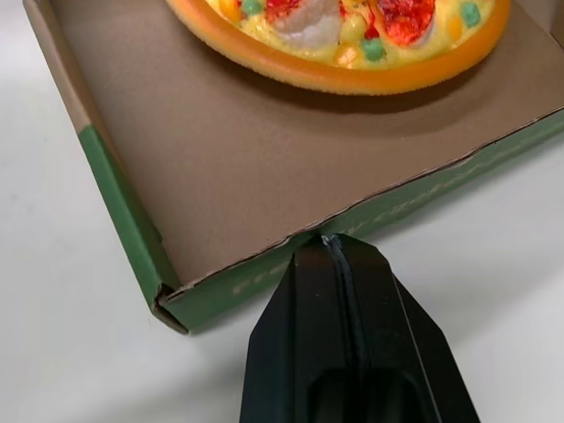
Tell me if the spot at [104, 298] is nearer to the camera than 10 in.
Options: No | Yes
Yes
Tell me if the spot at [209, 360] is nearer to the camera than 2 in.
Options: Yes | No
No
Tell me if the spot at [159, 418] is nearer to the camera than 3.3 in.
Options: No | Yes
No
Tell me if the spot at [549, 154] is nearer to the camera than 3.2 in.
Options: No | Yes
No
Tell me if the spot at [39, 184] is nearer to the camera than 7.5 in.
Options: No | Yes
Yes
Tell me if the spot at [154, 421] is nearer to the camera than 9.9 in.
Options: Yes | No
Yes
